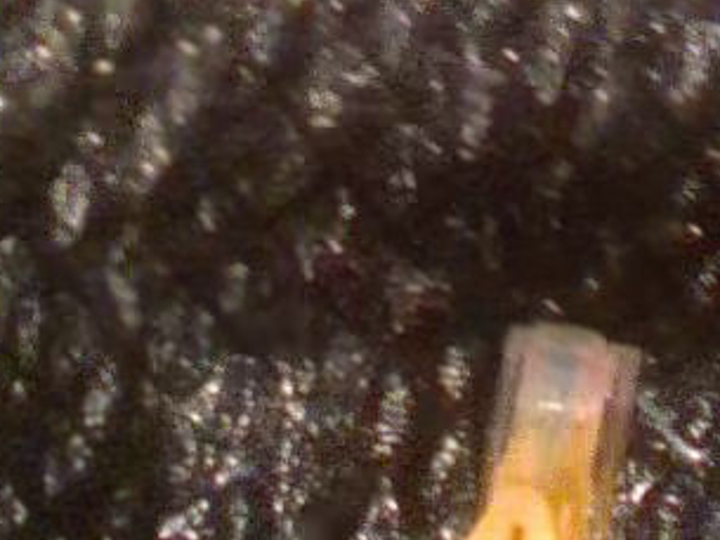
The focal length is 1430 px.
Q1. The black foam mat near <175, 142> is how far from the camera (metres)? Format: JSON
A1. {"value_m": 0.132}

Q2. The spot at pixel <454, 133> is how far from the camera (metres)? Format: JSON
A2. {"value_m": 0.130}

Q3. The spot at pixel <355, 359> is how far from the camera (metres)? Format: JSON
A3. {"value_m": 0.137}

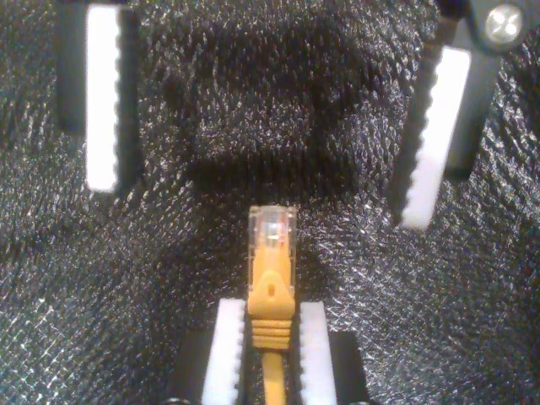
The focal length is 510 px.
Q4. The spot at pixel <144, 95> is how far from the camera (metres)? Format: JSON
A4. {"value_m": 0.406}

Q5. The spot at pixel <78, 204> is how far from the camera (metres)? Format: JSON
A5. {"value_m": 0.399}

Q6. The spot at pixel <387, 121> is how far from the camera (metres)? Format: JSON
A6. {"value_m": 0.399}

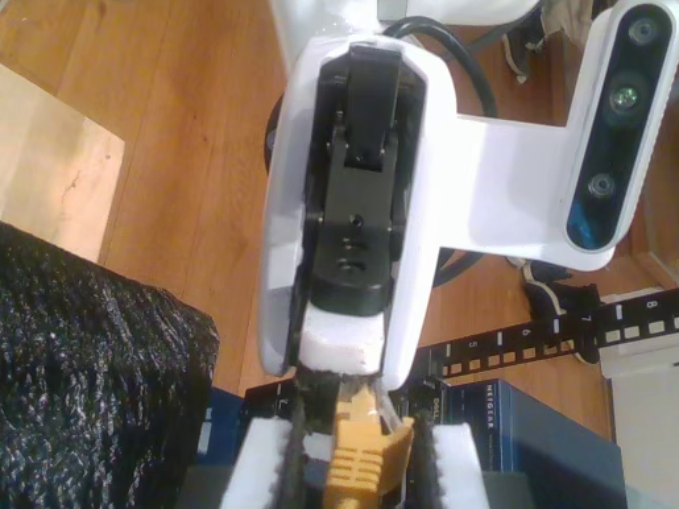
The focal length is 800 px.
Q7. The spot at pixel <629, 441> is how far from the camera (metres)? Format: JSON
A7. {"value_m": 3.385}

Q8. The spot at pixel <648, 462> is how far from the camera (metres)? Format: JSON
A8. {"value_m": 3.282}

Q9. The spot at pixel <530, 302> is how far from the camera (metres)? Format: JSON
A9. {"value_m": 3.293}

